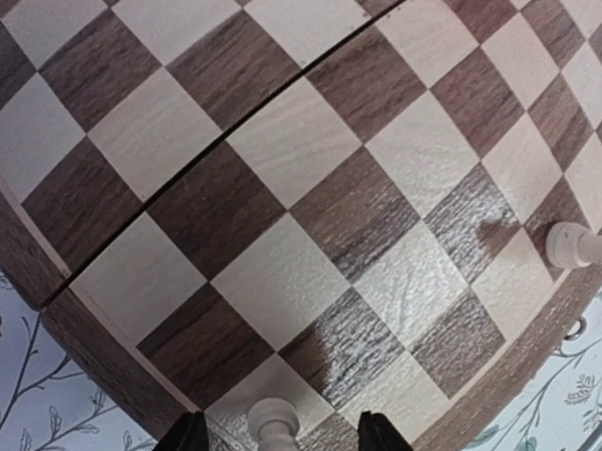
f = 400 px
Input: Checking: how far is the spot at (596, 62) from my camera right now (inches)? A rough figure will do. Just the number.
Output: 5
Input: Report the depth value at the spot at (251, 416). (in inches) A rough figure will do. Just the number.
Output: 4
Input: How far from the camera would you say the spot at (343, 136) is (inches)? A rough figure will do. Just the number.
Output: 5
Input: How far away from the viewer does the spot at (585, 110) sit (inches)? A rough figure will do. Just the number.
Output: 5
